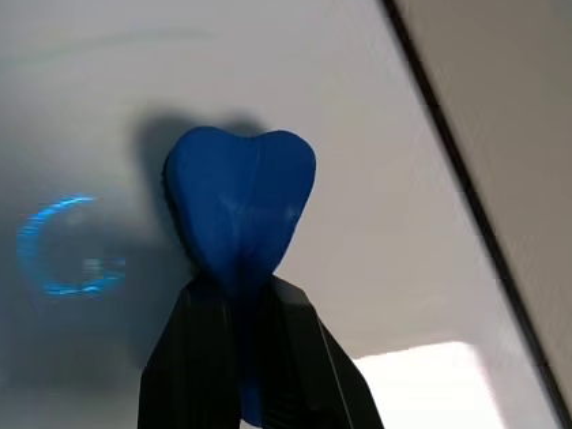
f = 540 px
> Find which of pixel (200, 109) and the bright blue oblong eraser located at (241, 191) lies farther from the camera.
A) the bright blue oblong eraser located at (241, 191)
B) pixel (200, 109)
B
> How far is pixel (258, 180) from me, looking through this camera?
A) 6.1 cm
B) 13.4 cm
B
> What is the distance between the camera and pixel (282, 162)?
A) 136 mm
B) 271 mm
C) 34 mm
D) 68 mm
A
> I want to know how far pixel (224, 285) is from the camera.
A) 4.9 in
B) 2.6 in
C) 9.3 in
A
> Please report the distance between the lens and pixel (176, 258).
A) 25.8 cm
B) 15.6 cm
B
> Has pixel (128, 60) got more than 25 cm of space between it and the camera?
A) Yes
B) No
B
